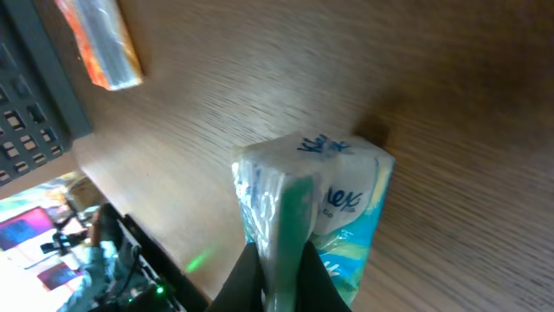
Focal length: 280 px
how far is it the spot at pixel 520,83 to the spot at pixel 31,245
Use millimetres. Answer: 2816
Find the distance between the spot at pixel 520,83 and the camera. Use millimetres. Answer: 65
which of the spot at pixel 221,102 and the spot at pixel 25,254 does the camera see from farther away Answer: spot at pixel 25,254
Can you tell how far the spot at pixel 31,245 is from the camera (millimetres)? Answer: 2064
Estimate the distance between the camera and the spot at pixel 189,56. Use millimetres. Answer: 156
